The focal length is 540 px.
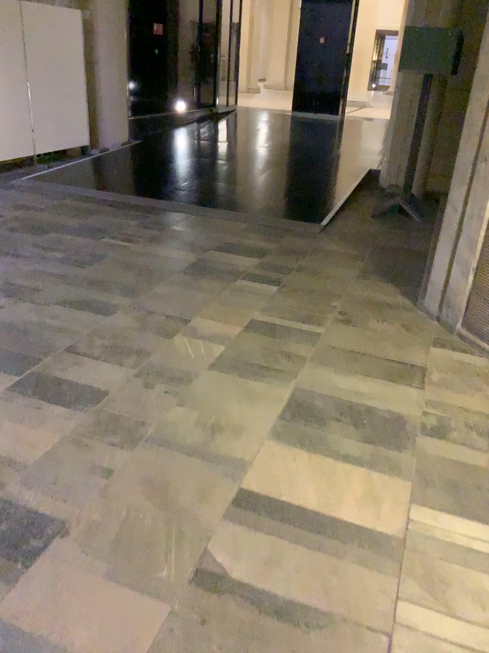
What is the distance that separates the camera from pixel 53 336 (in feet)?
9.70

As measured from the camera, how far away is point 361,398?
2613mm

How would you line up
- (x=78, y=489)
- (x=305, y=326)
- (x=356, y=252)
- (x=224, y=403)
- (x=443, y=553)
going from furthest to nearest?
(x=356, y=252) > (x=305, y=326) > (x=224, y=403) > (x=78, y=489) > (x=443, y=553)

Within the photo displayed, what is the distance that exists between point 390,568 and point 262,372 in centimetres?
123

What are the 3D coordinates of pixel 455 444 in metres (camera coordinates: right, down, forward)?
(0.91, 0.53, 2.33)

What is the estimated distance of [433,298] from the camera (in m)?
3.41

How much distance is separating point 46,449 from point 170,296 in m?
1.61

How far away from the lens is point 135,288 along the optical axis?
3646 millimetres

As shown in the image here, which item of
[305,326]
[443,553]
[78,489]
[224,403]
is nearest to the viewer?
[443,553]

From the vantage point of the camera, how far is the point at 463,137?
117 inches

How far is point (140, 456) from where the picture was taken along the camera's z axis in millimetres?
2129

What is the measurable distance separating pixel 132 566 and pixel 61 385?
112 centimetres

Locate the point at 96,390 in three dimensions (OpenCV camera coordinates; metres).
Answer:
(-0.69, 0.33, 2.53)

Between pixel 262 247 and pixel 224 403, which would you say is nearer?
pixel 224 403

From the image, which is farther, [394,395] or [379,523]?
[394,395]

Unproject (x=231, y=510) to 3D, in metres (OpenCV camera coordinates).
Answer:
(-0.04, 0.67, 1.90)

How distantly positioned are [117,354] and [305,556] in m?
1.51

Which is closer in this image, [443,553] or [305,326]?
[443,553]

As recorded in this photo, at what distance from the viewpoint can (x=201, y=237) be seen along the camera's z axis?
15.9 ft

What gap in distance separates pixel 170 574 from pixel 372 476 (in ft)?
2.84

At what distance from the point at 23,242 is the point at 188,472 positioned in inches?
122

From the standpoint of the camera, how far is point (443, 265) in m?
3.33

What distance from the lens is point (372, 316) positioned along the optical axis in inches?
138
